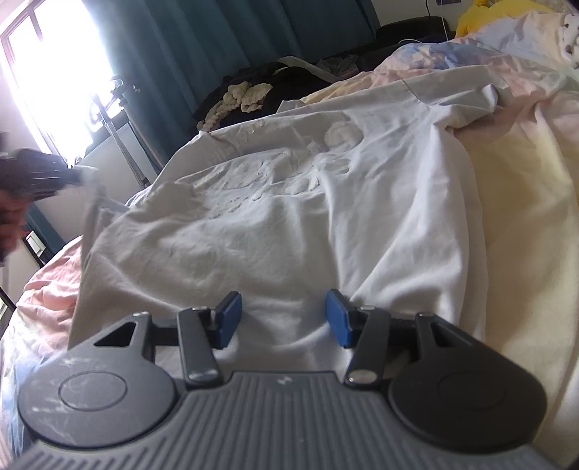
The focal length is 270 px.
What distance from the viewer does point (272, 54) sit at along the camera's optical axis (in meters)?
1.311

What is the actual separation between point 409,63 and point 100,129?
5.573 feet

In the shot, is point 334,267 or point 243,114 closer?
point 334,267

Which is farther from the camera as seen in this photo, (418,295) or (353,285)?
(353,285)

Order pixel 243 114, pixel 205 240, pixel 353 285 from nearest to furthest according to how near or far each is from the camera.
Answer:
pixel 353 285 → pixel 205 240 → pixel 243 114

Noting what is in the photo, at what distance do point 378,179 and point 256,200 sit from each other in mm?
105

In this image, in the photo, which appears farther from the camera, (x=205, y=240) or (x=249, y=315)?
(x=205, y=240)

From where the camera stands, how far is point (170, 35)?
1.098 metres

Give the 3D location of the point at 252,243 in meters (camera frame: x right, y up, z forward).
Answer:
(-0.021, -0.006, 0.181)

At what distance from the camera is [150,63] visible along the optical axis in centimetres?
113.0

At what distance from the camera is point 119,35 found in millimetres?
965

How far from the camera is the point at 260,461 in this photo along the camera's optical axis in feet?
0.110

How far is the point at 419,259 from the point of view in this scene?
4.32 inches

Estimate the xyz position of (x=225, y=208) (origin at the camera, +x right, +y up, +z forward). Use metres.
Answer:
(-0.054, 0.024, 0.249)

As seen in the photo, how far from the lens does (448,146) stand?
14.1cm

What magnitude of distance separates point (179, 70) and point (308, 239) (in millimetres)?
1511

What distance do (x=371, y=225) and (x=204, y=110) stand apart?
145.7 cm

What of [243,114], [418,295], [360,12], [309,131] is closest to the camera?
[418,295]

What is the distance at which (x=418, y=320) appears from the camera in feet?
0.259

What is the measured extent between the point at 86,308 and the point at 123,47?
5.129 ft

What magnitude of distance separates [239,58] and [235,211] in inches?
57.64

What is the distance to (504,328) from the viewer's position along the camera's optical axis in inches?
3.30

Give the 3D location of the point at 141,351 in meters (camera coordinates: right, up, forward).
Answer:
(-0.039, -0.032, 0.062)
